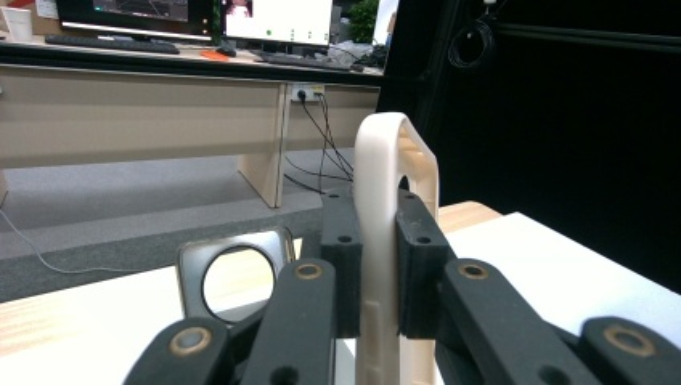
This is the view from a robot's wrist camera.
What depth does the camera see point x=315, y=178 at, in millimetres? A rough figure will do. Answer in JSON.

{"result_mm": 2296}

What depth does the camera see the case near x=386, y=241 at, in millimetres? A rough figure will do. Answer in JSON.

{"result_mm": 91}

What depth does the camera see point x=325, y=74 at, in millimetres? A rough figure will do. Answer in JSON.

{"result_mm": 1326}

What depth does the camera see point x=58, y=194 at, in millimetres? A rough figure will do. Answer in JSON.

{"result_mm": 1752}

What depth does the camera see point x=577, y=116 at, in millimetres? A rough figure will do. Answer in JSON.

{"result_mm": 1079}

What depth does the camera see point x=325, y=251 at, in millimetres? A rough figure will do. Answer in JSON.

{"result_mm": 78}

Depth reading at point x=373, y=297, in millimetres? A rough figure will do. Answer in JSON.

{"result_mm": 91}

